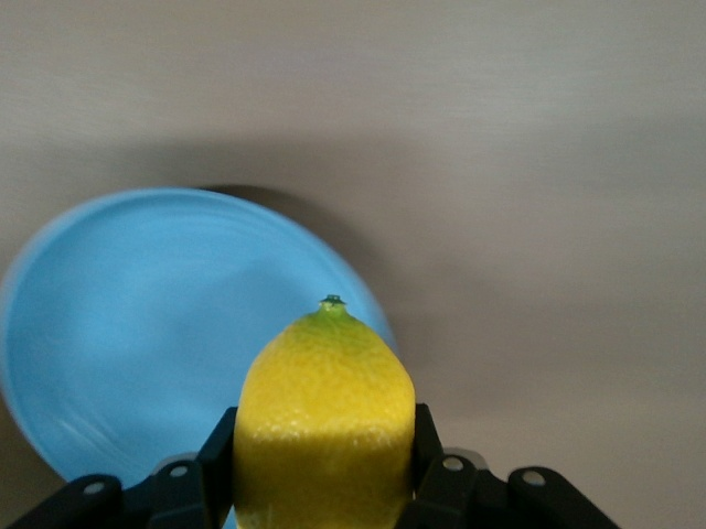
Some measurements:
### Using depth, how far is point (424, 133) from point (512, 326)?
0.111 meters or so.

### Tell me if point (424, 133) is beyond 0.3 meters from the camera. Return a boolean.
false

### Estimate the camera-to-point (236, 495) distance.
0.126 meters or so.

